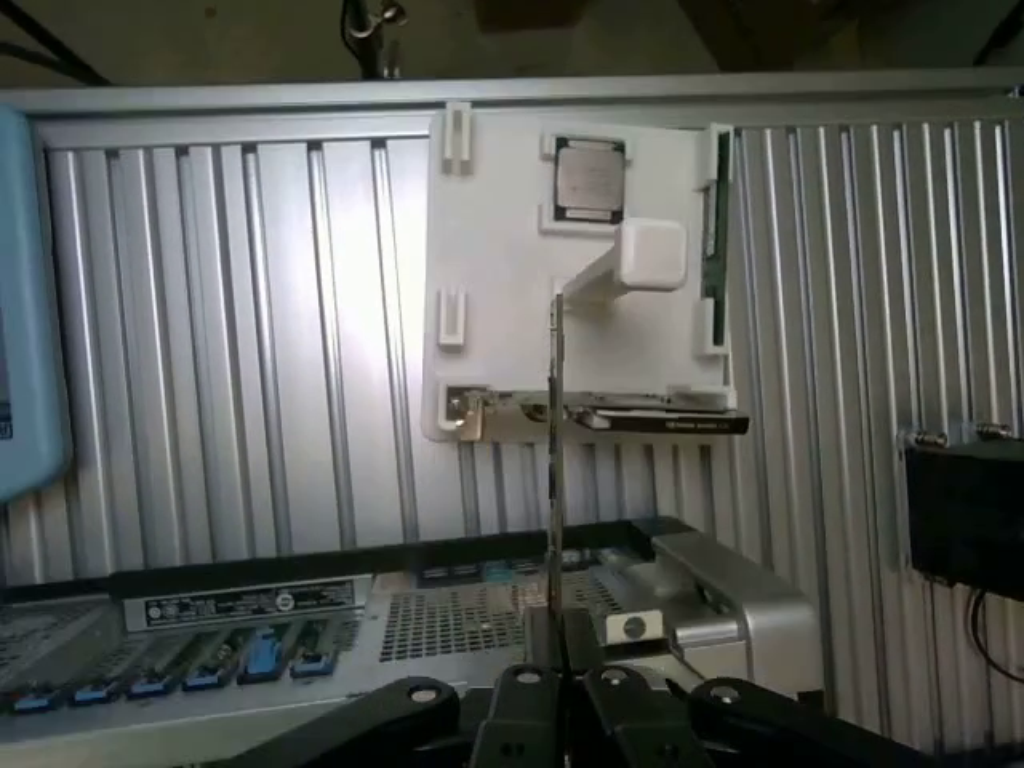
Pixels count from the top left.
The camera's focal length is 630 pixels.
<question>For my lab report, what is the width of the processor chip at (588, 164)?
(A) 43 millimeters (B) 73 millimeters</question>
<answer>(A)</answer>
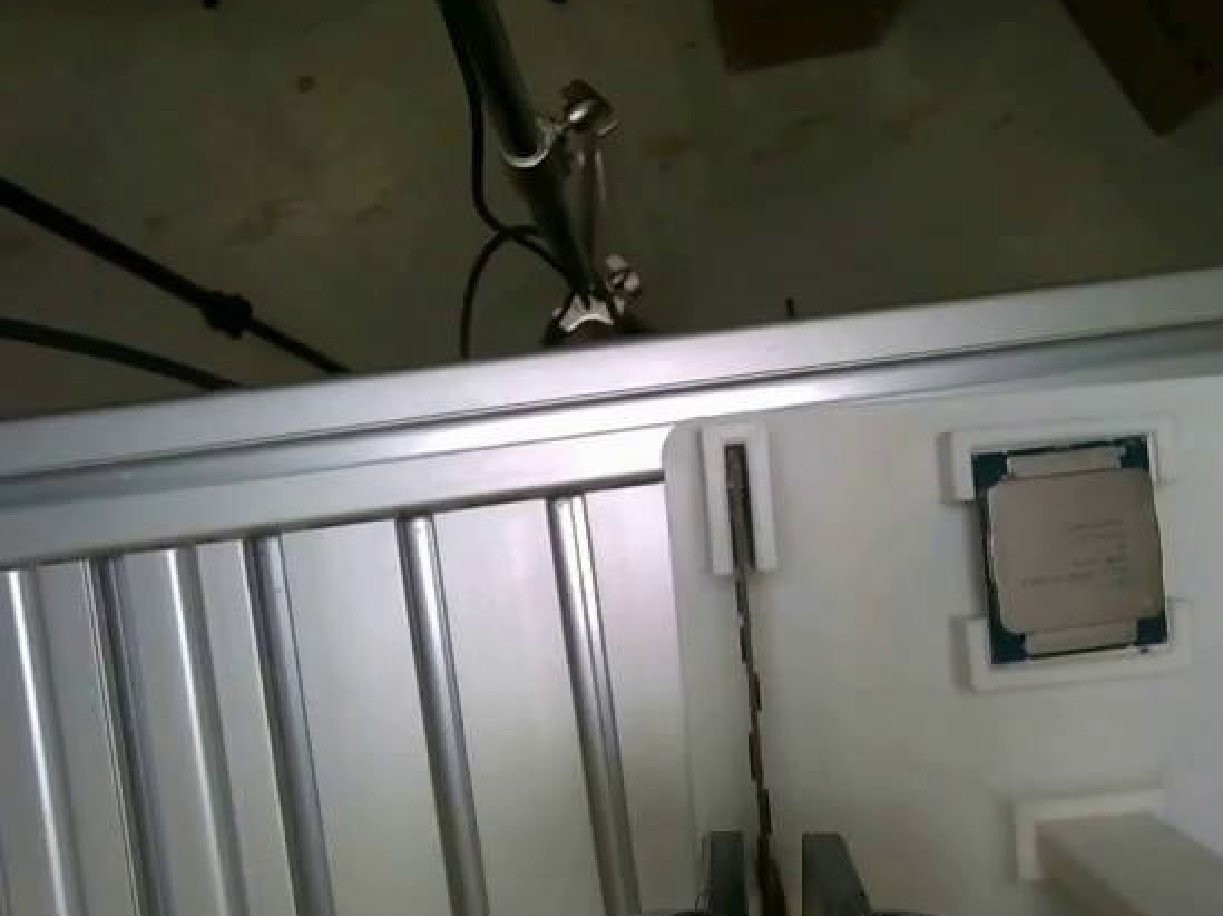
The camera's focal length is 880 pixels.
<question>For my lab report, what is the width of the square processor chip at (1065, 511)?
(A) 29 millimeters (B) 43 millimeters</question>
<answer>(B)</answer>
